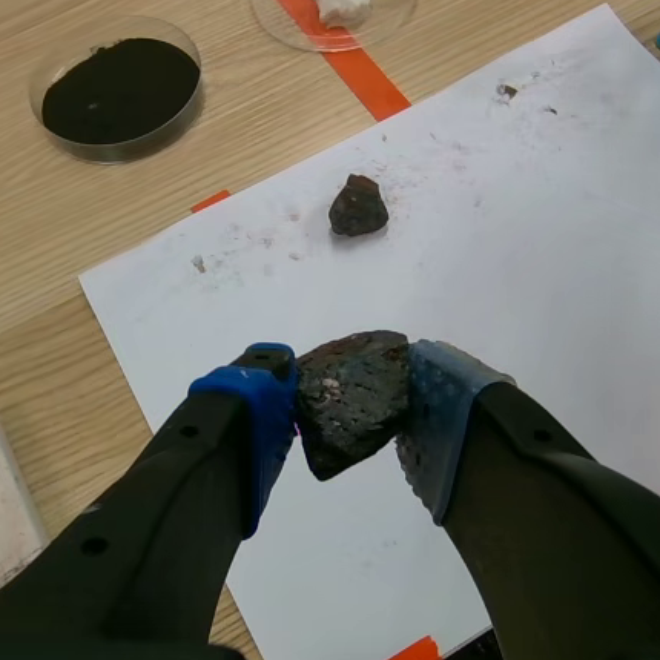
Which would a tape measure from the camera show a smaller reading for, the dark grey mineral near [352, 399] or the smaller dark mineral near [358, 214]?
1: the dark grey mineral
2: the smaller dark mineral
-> 1
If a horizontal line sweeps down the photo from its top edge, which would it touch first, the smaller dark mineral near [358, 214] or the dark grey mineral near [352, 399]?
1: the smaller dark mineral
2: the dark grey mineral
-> 1
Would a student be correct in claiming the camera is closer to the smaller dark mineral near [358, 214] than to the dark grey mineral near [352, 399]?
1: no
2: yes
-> 1
